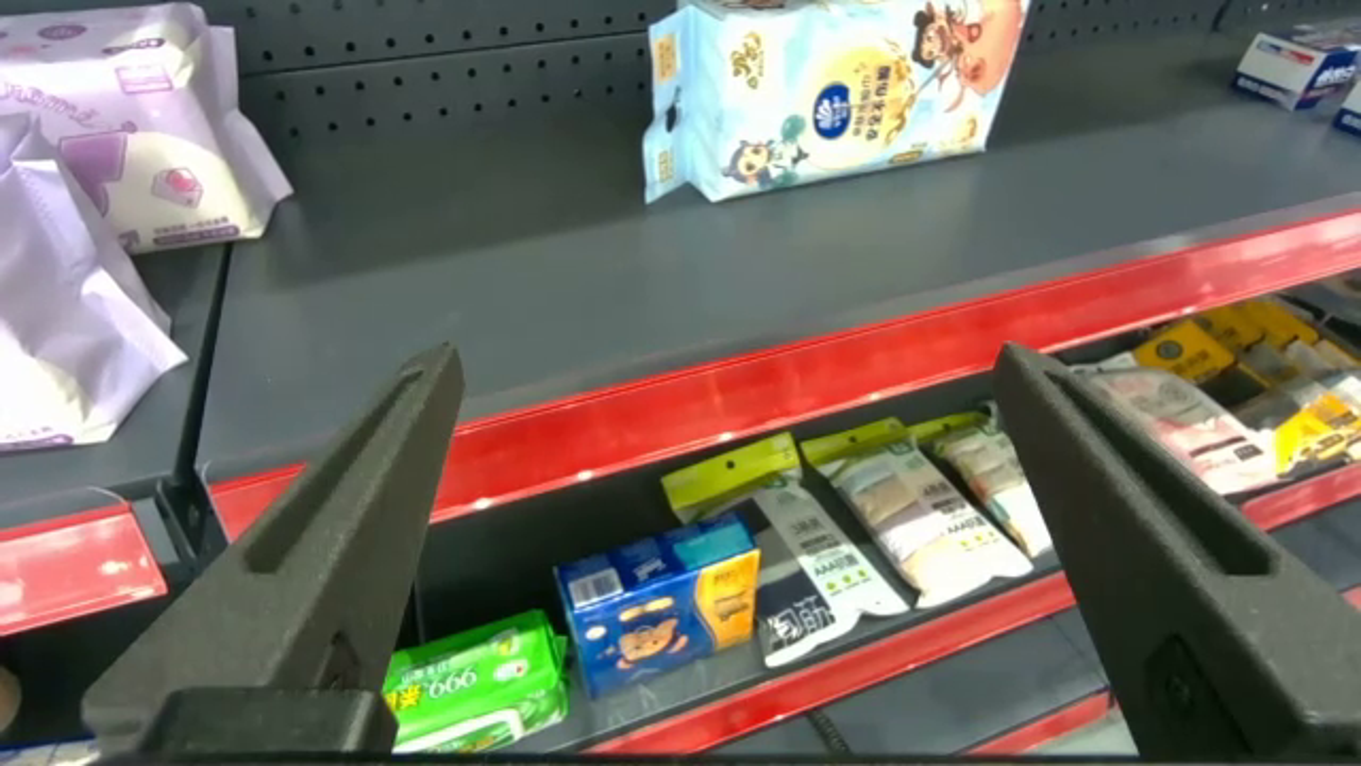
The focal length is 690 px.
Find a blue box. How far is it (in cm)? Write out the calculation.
Position in the image: (660, 596)
Edge pixels: (574, 632), (756, 574)
Size in the image = √((756 − 574)² + (632 − 574)²) = 191 px
Physical size ≈ 15.7 cm
Distance from the camera = focal length × physical size / size in the image = 690 × 15.7 / 191 = 56.7 cm
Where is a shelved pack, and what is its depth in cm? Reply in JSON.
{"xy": [811, 88], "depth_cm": 39.3}
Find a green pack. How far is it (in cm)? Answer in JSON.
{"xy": [475, 690], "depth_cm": 53.3}
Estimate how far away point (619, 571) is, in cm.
55.2
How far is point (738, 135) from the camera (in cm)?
39.8
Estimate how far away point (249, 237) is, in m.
0.399
